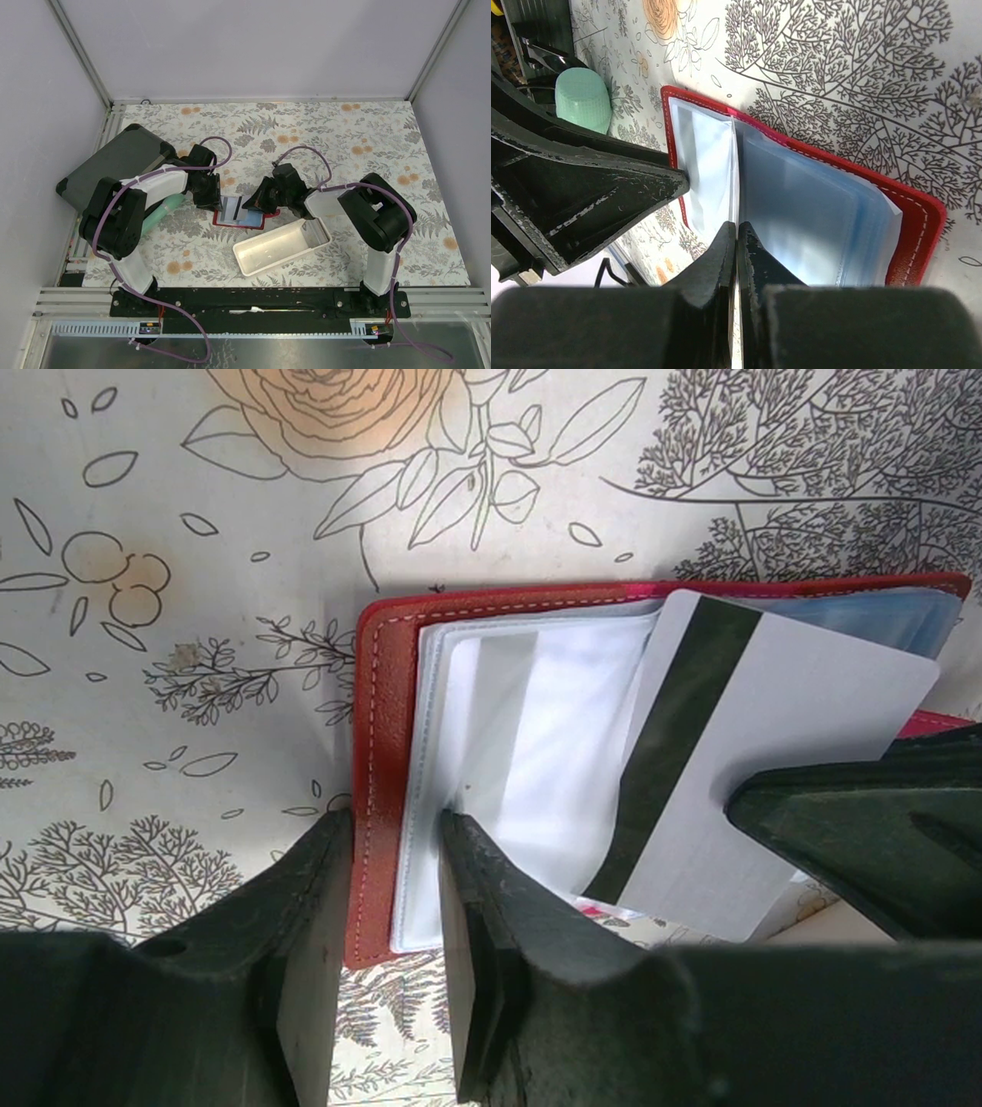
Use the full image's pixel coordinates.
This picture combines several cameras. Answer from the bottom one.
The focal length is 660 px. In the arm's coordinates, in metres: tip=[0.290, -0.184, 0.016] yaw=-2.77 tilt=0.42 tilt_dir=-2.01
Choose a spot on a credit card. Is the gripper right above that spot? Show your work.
Credit card: pixel (774, 731)
Where the gripper would land: (398, 828)
Error right in the picture ≈ 0.083 m
Error up in the picture ≈ 0.020 m
Picture right, in the arm's axes = (cos(yaw), sin(yaw)) = (cos(-2.77), sin(-2.77)) = (-0.932, -0.363)
Picture up, in the arm's axes = (-sin(yaw), cos(yaw)) = (0.363, -0.932)
Move = error right × picture right + error up × picture up = 0.083 × (-0.932, -0.363) + 0.020 × (0.363, -0.932) = (-0.070, -0.049) m
Target = tip + move = (0.290, -0.184) + (-0.070, -0.049) = (0.220, -0.233) m
Length of the move = √((-0.070)² + (-0.049)²) = 0.085 m
Lined up (within 0.02 m)? 0.085 ≥ 0.02, so no
